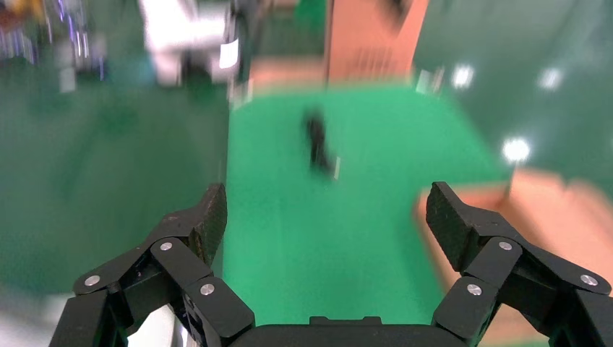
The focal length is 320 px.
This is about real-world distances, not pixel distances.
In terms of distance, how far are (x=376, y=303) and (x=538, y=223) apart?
0.324 m

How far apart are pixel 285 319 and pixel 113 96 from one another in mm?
1896

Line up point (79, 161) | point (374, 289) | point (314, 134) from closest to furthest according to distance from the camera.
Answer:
point (374, 289), point (314, 134), point (79, 161)

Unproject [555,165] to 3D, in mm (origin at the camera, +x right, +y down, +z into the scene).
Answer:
(603, -29, 762)

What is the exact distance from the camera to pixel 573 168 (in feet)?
2.478

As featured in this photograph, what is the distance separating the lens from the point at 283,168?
635 millimetres

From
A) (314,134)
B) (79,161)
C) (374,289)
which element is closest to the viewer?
(374,289)

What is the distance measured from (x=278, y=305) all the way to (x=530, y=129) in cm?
81.4

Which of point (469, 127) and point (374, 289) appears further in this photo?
point (469, 127)

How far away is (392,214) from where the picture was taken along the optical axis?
573 mm

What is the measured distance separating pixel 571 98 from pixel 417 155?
26.10 inches

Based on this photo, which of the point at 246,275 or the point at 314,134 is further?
the point at 314,134

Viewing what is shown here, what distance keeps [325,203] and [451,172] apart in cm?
27.0

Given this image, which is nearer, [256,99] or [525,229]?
[525,229]

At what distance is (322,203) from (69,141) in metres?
1.646

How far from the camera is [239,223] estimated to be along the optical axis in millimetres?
554

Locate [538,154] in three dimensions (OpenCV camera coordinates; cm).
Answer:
(57.9, -5.7, 78.7)

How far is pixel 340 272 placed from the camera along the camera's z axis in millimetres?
506

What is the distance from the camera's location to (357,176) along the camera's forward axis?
0.626 metres

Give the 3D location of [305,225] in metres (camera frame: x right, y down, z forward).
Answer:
(-0.006, 0.085, 0.556)

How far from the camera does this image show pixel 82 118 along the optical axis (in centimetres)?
172.7

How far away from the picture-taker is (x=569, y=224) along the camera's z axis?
1.811 feet

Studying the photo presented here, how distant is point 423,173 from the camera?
0.633 metres
